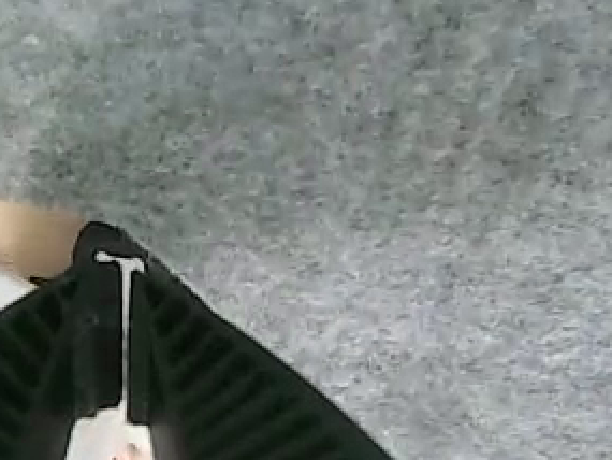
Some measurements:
**Question:** Tell me the distance between the camera and the spot at <445, 325>. Answer in metres. Answer in a sentence.
**Answer:** From the look of it, the spot at <445, 325> is 0.217m from the camera.

**Question:** The spot at <501, 392> — depth? Answer in metres. Answer in a sentence.
**Answer:** The distance from the camera to the spot at <501, 392> comes out to 0.230m.

**Question:** depth from camera for the spot at <39, 248>
Answer in metres. Answer in a sentence.
**Answer:** The camera is separated from the spot at <39, 248> by 0.215m.

**Question:** Camera distance of the spot at <460, 422>? Answer in metres. Answer in a sentence.
**Answer:** From where the picture was taken, the spot at <460, 422> is about 0.239m away.

**Question:** Is the spot at <282, 69> nearer than 0.09m to the camera or not? Reply YES or NO.
**Answer:** NO

**Question:** is the spot at <159, 405> more distant from the lens than the spot at <192, 35>
Reply YES or NO.
**Answer:** NO

